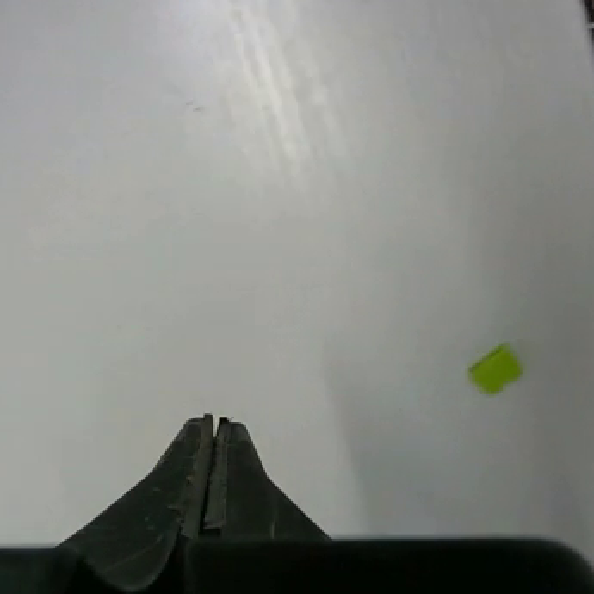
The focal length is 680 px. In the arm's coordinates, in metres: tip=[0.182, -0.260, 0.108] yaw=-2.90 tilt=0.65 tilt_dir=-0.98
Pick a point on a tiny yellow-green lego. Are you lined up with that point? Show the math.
Tiny yellow-green lego: at (500, 369)
Where the gripper would land, going straight down: (301, 330)
Offset right in the picture ≈ 0.070 m
Offset up in the picture ≈ -0.011 m
Picture right, in the arm's axes = (cos(yaw), sin(yaw)) = (cos(-2.90), sin(-2.90)) = (-0.971, -0.239)
Picture up, in the arm's axes = (-sin(yaw), cos(yaw)) = (0.239, -0.971)
Move = offset right × picture right + offset up × picture up = 0.070 × (-0.971, -0.239) + (-0.011) × (0.239, -0.971) = (-0.071, -0.006) m
Target = tip + move = (0.182, -0.260) + (-0.071, -0.006) = (0.111, -0.266) m
Distance to move = √((-0.071)² + (-0.006)²) = 0.071 m
Lined up (within 0.02 m)? 0.071 ≥ 0.02, so no
